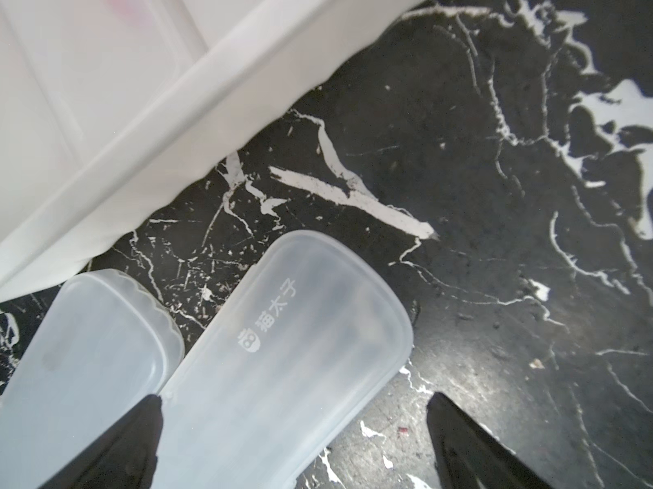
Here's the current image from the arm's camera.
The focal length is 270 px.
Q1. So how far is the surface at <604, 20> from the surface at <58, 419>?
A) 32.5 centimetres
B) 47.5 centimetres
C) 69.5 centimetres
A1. A)

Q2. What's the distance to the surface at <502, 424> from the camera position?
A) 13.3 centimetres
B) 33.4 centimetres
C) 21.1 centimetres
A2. A)

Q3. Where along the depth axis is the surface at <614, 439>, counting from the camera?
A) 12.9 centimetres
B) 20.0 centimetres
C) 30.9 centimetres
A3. A)

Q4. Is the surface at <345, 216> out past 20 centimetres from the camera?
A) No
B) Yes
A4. A)

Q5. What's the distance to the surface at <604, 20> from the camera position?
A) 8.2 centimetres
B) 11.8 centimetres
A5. B)

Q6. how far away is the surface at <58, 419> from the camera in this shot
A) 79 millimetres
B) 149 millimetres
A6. B)

